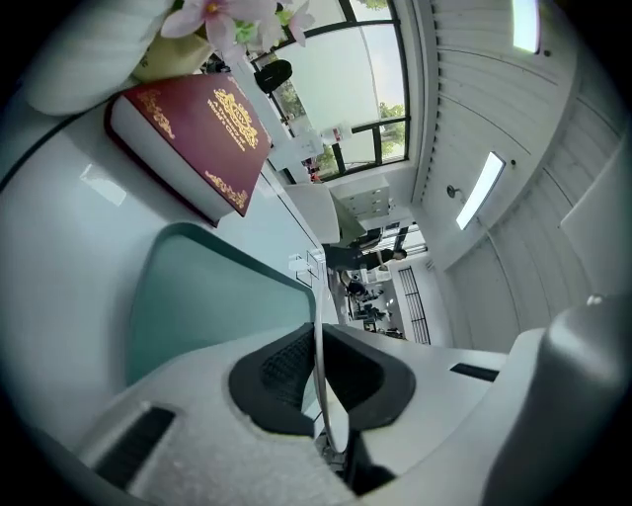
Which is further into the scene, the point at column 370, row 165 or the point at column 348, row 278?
The point at column 348, row 278.
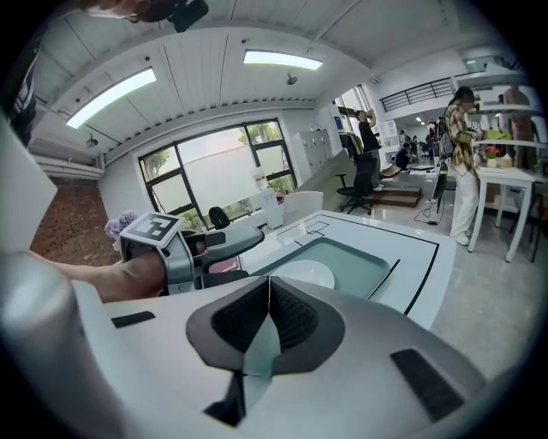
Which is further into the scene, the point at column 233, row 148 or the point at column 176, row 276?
The point at column 233, row 148.
